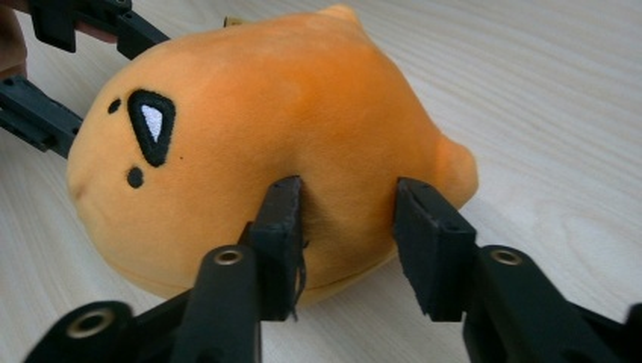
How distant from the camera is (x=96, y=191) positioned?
0.096 meters

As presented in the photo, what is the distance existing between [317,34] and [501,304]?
3.34 inches

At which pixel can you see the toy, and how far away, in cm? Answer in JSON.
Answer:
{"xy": [265, 114], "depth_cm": 8.6}

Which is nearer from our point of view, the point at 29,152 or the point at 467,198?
the point at 467,198

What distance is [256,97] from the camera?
3.38 inches

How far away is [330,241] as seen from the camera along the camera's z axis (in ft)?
0.324

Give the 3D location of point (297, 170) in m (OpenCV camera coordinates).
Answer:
(-0.006, -0.004, 0.093)

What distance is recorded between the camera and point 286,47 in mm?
93

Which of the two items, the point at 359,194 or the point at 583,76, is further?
the point at 583,76

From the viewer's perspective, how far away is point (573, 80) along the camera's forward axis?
0.658ft

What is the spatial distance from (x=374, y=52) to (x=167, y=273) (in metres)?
0.093

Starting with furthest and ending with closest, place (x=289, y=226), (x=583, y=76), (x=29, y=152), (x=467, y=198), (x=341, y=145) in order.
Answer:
(x=29, y=152), (x=583, y=76), (x=467, y=198), (x=341, y=145), (x=289, y=226)

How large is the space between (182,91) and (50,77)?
0.860ft

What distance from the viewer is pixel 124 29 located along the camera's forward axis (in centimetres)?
15.4

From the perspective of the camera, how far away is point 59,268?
0.613 ft

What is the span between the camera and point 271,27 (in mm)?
102

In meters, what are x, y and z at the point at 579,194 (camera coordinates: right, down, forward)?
(0.135, 0.006, 0.170)

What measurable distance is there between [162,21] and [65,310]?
0.232 m
